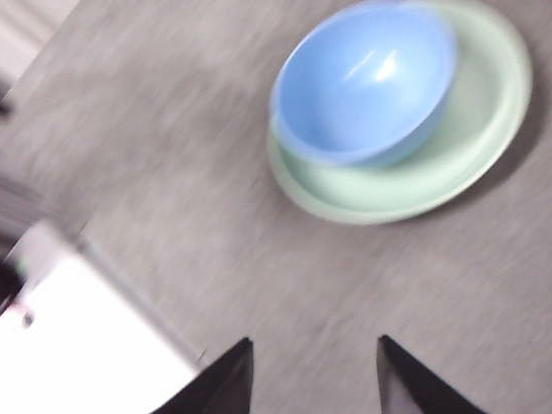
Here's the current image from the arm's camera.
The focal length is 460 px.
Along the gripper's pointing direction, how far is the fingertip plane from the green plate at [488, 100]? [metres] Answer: Approx. 0.249 m.
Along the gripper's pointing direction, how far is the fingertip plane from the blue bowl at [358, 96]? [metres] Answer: Approx. 0.304 m.
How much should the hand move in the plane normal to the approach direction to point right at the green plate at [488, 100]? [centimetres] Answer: 12.9 cm right and 4.7 cm up.
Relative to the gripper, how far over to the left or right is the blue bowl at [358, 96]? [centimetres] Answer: 3.8 cm right.
